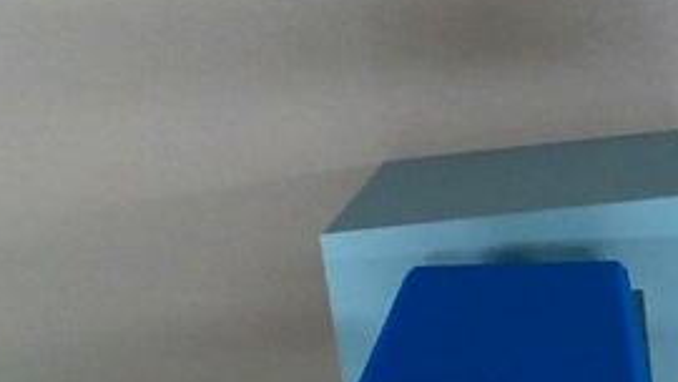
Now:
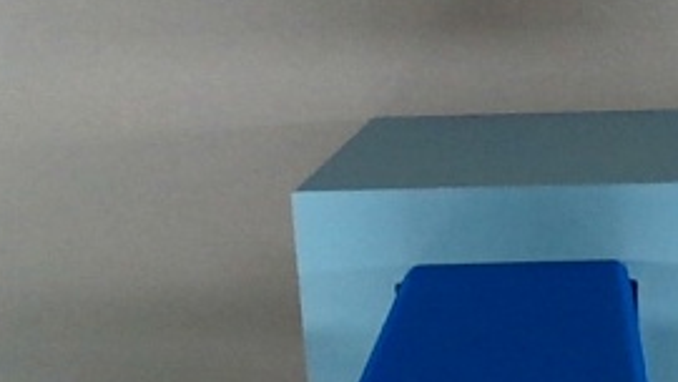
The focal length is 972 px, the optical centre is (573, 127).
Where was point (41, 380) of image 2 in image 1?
out of view
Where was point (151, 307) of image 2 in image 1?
[188, 357]
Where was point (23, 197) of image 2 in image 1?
[60, 262]
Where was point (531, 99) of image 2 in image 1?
[530, 132]
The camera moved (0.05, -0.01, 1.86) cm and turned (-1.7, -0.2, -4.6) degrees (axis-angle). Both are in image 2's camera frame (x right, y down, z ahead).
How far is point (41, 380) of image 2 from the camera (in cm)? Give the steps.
Same point in image 1: out of view, so can't triangulate
Estimated depth ~ 29.0 cm
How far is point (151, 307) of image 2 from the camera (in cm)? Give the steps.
Same point in image 1: (188, 357)
Lens distortion: small
Without the rotation = (188, 357) rotated by (1.7, 0.2, 4.6) degrees = (178, 295)
Shift in x = 178 - 151 = 27 px
Pixels from centre = 178 - 573 = -395 px
Depth = (focal length * move right - pixels from centre * move ahead) / shift = (972 * 0.05 - (-395) * 1.86) / 27 = (48.6 - (-734.7)) / 27 = 783.3 / 27 = 29.0 cm
